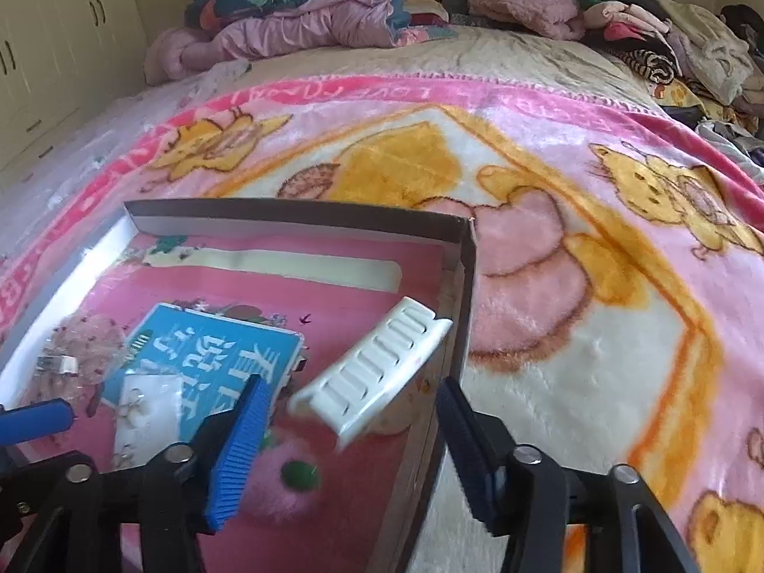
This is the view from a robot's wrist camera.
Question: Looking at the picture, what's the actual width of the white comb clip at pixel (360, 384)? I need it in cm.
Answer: about 2.6 centimetres

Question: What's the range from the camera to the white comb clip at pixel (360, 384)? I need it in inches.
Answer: about 5.3 inches

